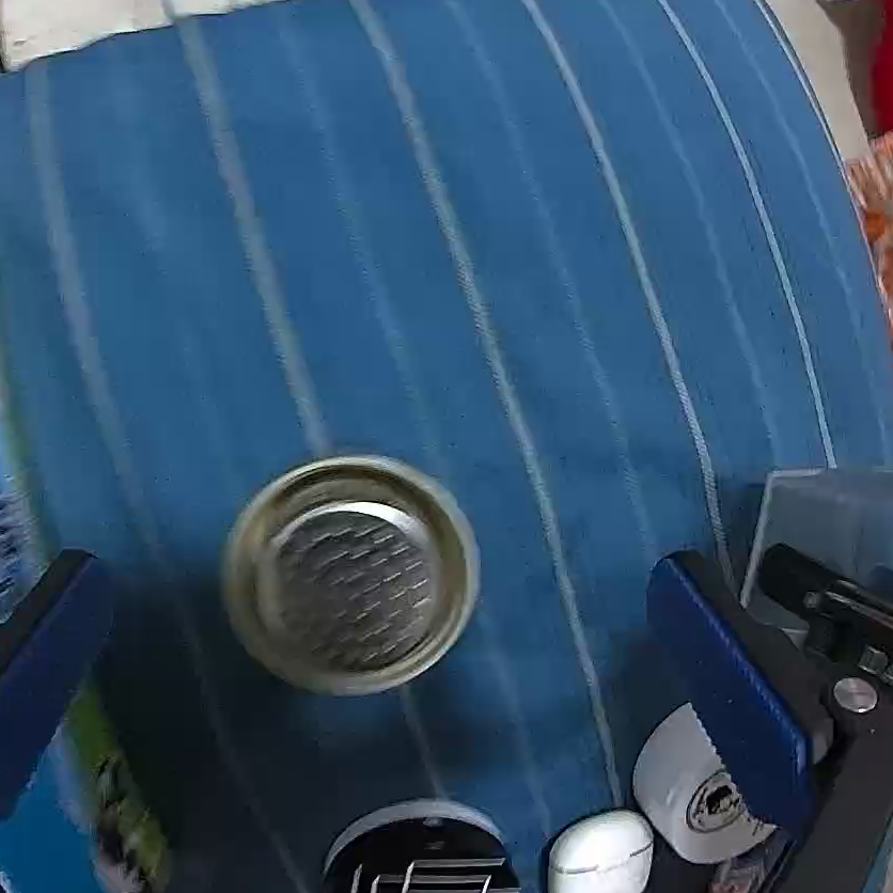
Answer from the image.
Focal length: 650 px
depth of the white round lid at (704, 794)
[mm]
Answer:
182 mm.
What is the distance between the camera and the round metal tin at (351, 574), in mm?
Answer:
214 mm.
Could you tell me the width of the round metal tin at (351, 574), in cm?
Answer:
8.9 cm.
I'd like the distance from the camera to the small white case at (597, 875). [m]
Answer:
0.195 m.
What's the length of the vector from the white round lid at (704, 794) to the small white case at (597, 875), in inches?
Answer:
2.4 in.
